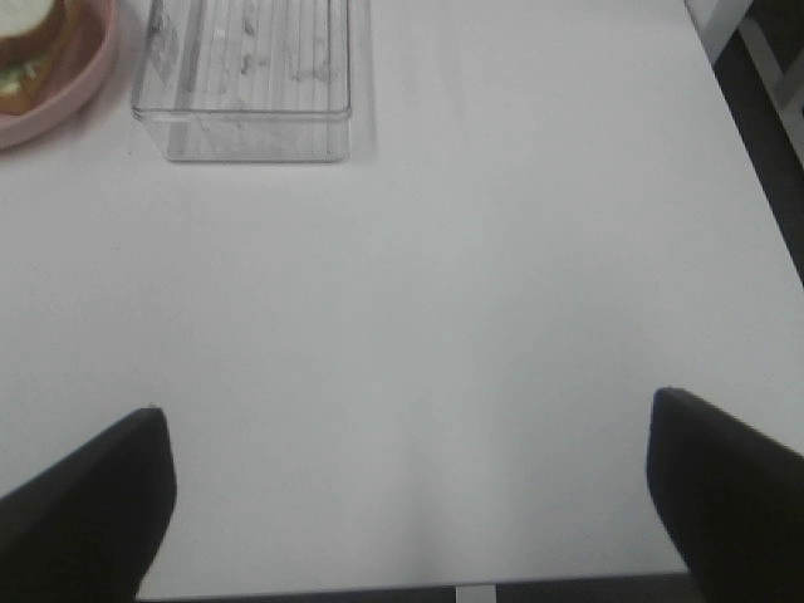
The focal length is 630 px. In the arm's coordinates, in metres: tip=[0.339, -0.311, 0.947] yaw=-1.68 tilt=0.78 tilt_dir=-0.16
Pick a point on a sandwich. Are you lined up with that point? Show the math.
Sandwich: at (38, 28)
Spot straight below the gripper: (368, 514)
Error right in the picture ≈ -0.230 m
Error up in the picture ≈ 0.310 m
Picture right, in the arm's axes = (cos(yaw), sin(yaw)) = (cos(-1.68), sin(-1.68)) = (-0.109, -0.994)
Picture up, in the arm's axes = (-sin(yaw), cos(yaw)) = (0.994, -0.109)
Move = error right × picture right + error up × picture up = -0.230 × (-0.109, -0.994) + 0.310 × (0.994, -0.109) = (0.333, 0.195) m
New position = tip + move = (0.339, -0.311) + (0.333, 0.195) = (0.672, -0.116) m
Length of the move = √(0.333² + 0.195²) = 0.386 m
Lined up (within 0.02 m)? 0.386 ≥ 0.02, so no
